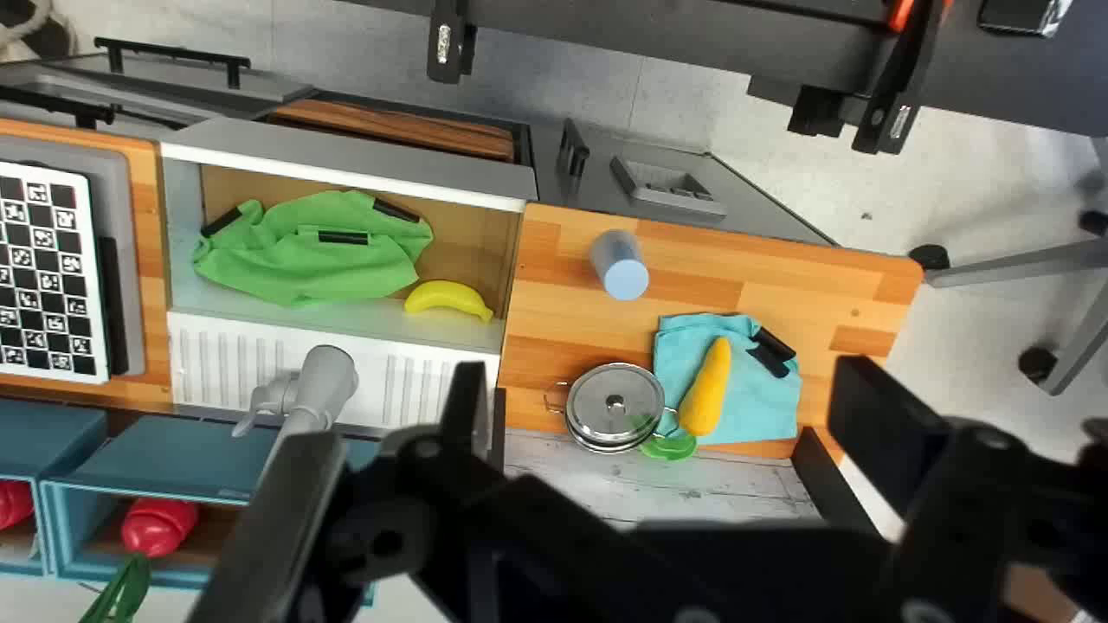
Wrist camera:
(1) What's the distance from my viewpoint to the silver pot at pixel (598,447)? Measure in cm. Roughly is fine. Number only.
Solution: 66
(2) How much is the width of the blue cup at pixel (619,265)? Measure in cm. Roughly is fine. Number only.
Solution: 4
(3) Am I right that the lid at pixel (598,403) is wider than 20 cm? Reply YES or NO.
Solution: NO
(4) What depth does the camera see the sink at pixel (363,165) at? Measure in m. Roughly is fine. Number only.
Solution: 0.62
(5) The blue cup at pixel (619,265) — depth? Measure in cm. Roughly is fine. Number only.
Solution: 54
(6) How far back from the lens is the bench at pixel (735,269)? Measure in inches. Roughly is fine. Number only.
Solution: 24
